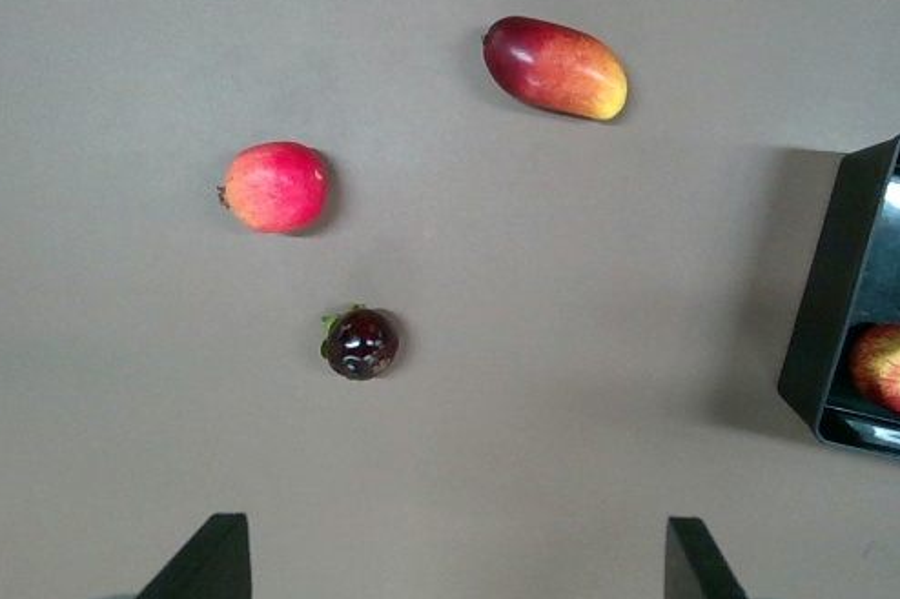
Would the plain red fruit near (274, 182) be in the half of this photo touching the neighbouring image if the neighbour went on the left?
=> yes
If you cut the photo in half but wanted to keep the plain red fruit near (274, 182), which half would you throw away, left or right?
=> right
